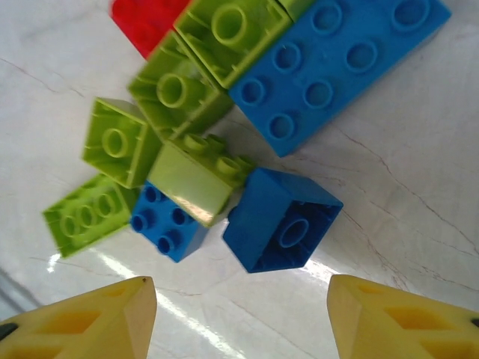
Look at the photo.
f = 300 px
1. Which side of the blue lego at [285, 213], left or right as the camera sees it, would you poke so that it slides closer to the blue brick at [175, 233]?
right
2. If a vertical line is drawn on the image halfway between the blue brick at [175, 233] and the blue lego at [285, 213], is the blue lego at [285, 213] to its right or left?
right
